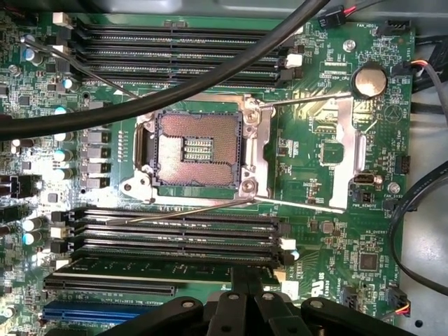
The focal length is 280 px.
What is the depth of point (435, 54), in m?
0.16
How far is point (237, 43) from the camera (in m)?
0.18
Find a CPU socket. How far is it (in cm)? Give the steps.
Position in the image: (184, 148)
Opposite edges: (134, 147), (262, 151)
Apparent span = √((262 − 134)² + (151 − 147)²) = 128 px
Actual span ≈ 8.7 cm
Depth = focal length × actual span / apparent span = 280 × 8.7 / 128 = 19.0 cm
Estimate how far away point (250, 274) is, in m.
0.13
